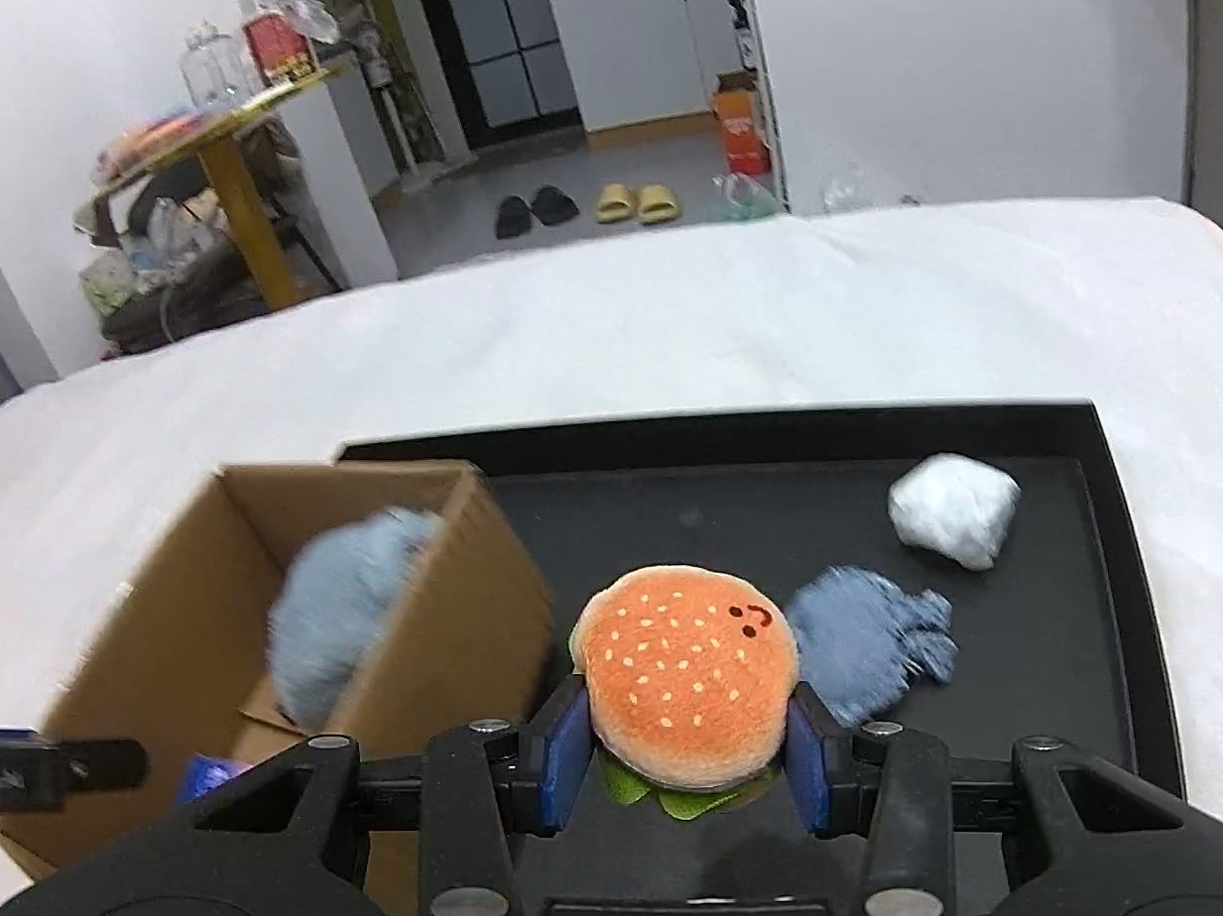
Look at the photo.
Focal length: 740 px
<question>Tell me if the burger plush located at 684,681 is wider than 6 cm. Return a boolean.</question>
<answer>False</answer>
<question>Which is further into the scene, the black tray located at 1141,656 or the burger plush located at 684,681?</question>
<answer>black tray</answer>
